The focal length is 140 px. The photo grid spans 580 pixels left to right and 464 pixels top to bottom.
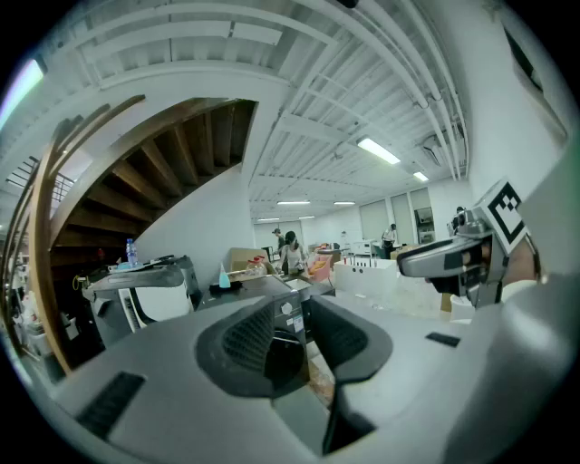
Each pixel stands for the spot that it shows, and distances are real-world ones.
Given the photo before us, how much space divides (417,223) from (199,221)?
6809 mm

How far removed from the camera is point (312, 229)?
730.4 centimetres

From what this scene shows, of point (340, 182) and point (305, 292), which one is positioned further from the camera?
point (340, 182)

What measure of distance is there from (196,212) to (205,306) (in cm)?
155.7

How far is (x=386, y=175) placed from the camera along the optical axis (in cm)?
336.5

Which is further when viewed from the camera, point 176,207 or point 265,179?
point 265,179

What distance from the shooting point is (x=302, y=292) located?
1.438m

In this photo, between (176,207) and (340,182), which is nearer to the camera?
(176,207)

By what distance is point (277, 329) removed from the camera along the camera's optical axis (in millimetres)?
673

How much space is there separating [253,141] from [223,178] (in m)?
0.821

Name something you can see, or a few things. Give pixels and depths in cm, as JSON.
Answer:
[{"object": "washing machine", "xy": [288, 318], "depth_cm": 71.8}]

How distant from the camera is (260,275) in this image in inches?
57.31

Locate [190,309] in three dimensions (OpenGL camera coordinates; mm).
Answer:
(-744, -595, -786)

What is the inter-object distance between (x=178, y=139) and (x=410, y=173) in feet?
15.928

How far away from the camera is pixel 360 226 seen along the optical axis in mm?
5776

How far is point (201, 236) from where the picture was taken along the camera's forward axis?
5.753 feet

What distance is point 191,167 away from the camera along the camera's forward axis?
129.2cm

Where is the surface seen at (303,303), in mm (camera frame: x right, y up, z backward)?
(111, -717, -1221)
